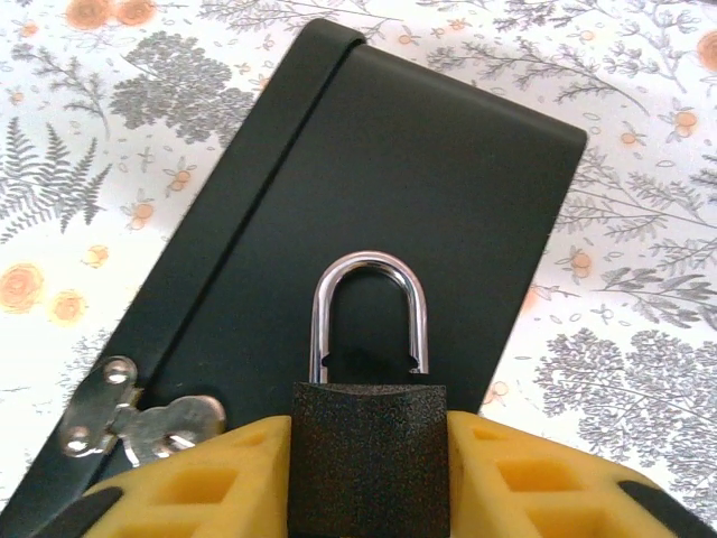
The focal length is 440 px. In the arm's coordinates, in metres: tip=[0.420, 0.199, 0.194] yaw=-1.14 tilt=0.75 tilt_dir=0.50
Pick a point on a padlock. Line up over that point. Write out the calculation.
Padlock: at (369, 460)
Going straight down, the gripper lands at: (367, 435)
Gap right in the picture ≈ 0.001 m
Gap up in the picture ≈ -0.004 m
Picture right, in the arm's axes = (cos(yaw), sin(yaw)) = (cos(-1.14), sin(-1.14)) = (0.418, -0.909)
Picture up, in the arm's axes = (-sin(yaw), cos(yaw)) = (0.909, 0.418)
Move = gap right · picture right + gap up · picture up = 0.001 · (0.418, -0.909) + (-0.004) · (0.909, 0.418) = (-0.003, -0.003) m
Target = tip + move = (0.420, 0.199) + (-0.003, -0.003) = (0.417, 0.196) m
Distance to move = √((-0.003)² + (-0.003)²) = 0.004 m
Lined up to begin with (within 0.02 m)? 0.004 < 0.02, so yes
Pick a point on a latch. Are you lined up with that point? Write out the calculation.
Latch: at (133, 416)
Going straight down, the gripper lands at: (367, 435)
Gap right in the picture ≈ -0.052 m
Gap up in the picture ≈ 0.005 m
Picture right, in the arm's axes = (cos(yaw), sin(yaw)) = (cos(-1.14), sin(-1.14)) = (0.418, -0.909)
Picture up, in the arm's axes = (-sin(yaw), cos(yaw)) = (0.909, 0.418)
Move = gap right · picture right + gap up · picture up = -0.052 · (0.418, -0.909) + 0.005 · (0.909, 0.418) = (-0.017, 0.049) m
Target = tip + move = (0.420, 0.199) + (-0.017, 0.049) = (0.403, 0.248) m
Distance to move = √((-0.017)² + 0.049²) = 0.052 m
Lined up (within 0.02 m)? 0.052 ≥ 0.02, so no
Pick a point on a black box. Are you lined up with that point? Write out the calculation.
Black box: at (426, 168)
Going straight down, the gripper lands at: (367, 435)
Gap right in the picture ≈ 0.016 m
Gap up in the picture ≈ 0.064 m
Picture right, in the arm's axes = (cos(yaw), sin(yaw)) = (cos(-1.14), sin(-1.14)) = (0.418, -0.909)
Picture up, in the arm's axes = (-sin(yaw), cos(yaw)) = (0.909, 0.418)
Move = gap right · picture right + gap up · picture up = 0.016 · (0.418, -0.909) + 0.064 · (0.909, 0.418) = (0.065, 0.012) m
Target = tip + move = (0.420, 0.199) + (0.065, 0.012) = (0.485, 0.211) m
Distance to move = √(0.065² + 0.012²) = 0.066 m
Lined up (within 0.02 m)? 0.066 ≥ 0.02, so no
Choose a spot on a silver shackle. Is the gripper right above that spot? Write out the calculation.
Silver shackle: at (369, 263)
Going straight down, the gripper lands at: (367, 435)
Gap right in the picture ≈ 0.001 m
Gap up in the picture ≈ 0.039 m
Picture right, in the arm's axes = (cos(yaw), sin(yaw)) = (cos(-1.14), sin(-1.14)) = (0.418, -0.909)
Picture up, in the arm's axes = (-sin(yaw), cos(yaw)) = (0.909, 0.418)
Move = gap right · picture right + gap up · picture up = 0.001 · (0.418, -0.909) + 0.039 · (0.909, 0.418) = (0.036, 0.015) m
Target = tip + move = (0.420, 0.199) + (0.036, 0.015) = (0.456, 0.214) m
Distance to move = √(0.036² + 0.015²) = 0.039 m
Lined up (within 0.02 m)? 0.039 ≥ 0.02, so no
